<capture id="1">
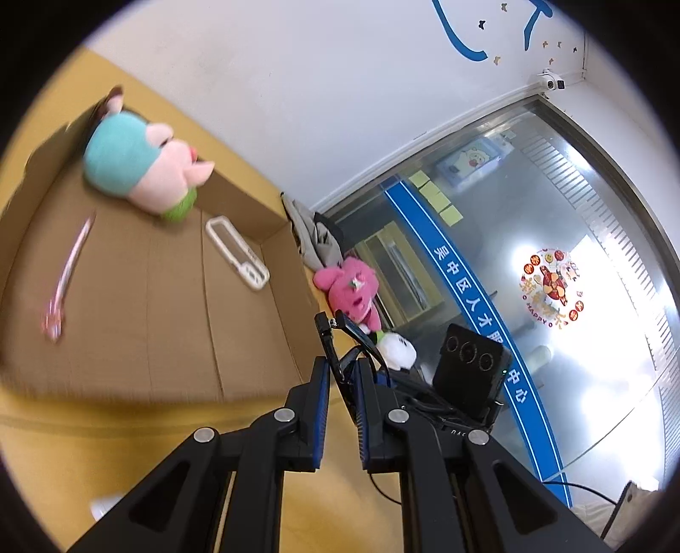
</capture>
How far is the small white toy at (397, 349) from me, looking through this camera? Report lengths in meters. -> 0.695m
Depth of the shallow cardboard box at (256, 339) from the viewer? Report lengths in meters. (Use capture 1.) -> 0.371m
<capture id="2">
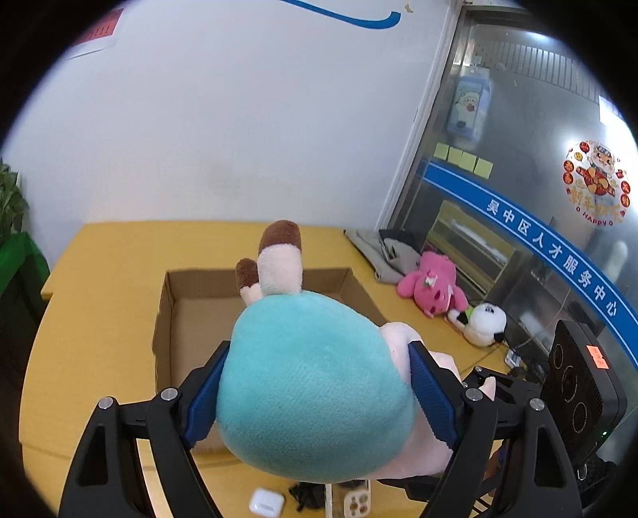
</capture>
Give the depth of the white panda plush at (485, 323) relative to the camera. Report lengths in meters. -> 0.583m
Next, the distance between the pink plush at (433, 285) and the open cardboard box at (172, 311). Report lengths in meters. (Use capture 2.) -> 0.679m
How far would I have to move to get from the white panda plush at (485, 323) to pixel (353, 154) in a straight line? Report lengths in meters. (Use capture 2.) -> 0.777m
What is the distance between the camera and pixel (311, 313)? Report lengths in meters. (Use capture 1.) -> 0.436m
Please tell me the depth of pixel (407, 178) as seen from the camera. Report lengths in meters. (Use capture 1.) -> 1.086m
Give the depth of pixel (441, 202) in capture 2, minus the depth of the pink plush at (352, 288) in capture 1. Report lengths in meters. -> 0.294m
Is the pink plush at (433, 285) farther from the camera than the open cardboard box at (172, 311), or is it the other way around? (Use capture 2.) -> the pink plush
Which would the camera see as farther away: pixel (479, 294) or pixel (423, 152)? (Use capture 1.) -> pixel (423, 152)
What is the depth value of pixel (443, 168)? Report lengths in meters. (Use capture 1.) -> 1.031m
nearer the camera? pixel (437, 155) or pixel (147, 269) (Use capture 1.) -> pixel (147, 269)
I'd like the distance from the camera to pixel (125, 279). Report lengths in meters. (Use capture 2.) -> 0.462m
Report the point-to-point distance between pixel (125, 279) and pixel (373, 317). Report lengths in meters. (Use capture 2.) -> 0.608m
